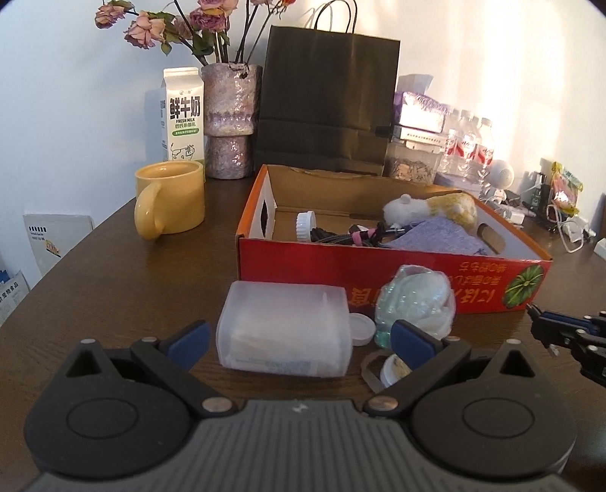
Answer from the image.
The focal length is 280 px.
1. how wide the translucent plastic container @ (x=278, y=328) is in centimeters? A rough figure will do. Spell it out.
Eight centimetres
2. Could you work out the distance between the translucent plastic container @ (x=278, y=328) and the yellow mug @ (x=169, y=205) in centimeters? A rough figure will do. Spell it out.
Twenty-three centimetres
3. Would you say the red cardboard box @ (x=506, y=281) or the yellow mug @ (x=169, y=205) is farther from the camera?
The yellow mug
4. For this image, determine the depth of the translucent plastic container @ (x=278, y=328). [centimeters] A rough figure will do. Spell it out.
Seventeen centimetres
